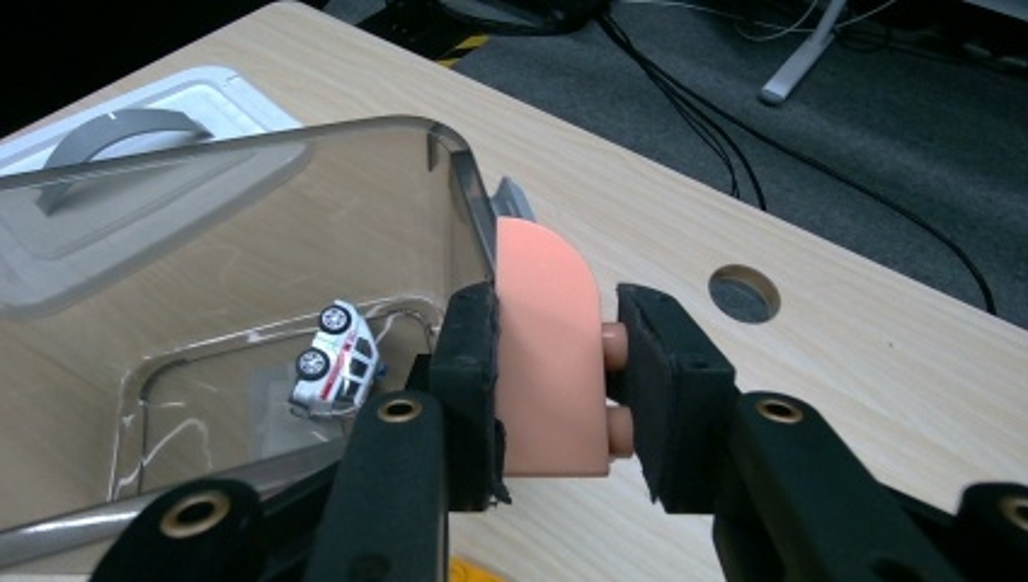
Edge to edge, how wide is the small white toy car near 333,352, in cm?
In reality, the small white toy car near 333,352 is 3.5 cm wide.

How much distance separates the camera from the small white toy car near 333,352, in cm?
The z-distance from the camera to the small white toy car near 333,352 is 27.8 cm.

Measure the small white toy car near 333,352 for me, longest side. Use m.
Along its longest axis, the small white toy car near 333,352 measures 0.056 m.

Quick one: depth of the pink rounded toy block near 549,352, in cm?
The camera is separated from the pink rounded toy block near 549,352 by 9.4 cm.

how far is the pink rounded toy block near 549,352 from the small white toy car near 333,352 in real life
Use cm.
The direct distance between the small white toy car near 333,352 and the pink rounded toy block near 549,352 works out to 21.1 cm.

